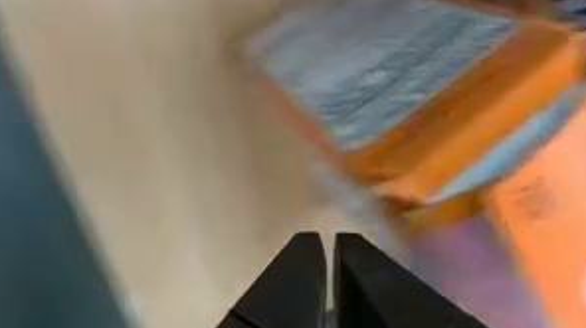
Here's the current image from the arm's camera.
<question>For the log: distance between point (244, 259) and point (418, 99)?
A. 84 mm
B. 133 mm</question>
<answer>B</answer>
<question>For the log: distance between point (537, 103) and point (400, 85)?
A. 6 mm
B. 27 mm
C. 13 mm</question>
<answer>B</answer>
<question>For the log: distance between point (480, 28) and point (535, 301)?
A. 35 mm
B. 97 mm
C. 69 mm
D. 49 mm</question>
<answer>D</answer>
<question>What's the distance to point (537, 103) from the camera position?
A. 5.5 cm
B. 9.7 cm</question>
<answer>B</answer>
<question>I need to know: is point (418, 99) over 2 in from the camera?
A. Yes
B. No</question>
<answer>A</answer>
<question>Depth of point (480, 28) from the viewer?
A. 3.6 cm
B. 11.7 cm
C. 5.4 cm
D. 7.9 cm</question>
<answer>B</answer>
